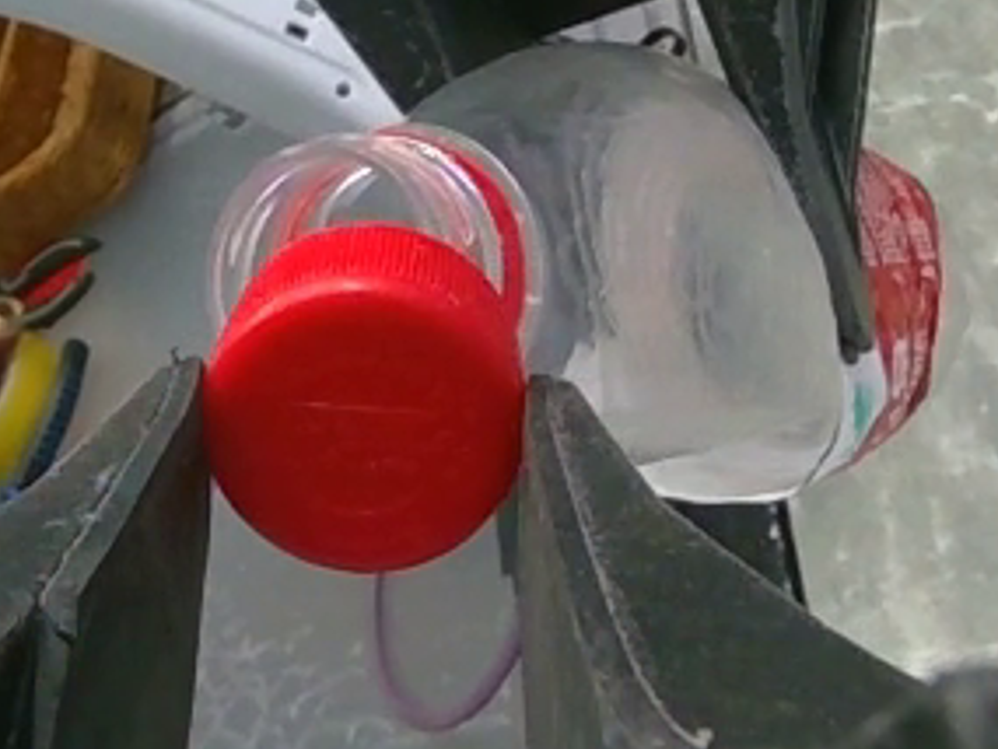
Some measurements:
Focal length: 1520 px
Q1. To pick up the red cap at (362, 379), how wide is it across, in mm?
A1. The red cap at (362, 379): about 29mm.

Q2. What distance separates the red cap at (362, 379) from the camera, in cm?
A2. Its depth is about 14.0cm.

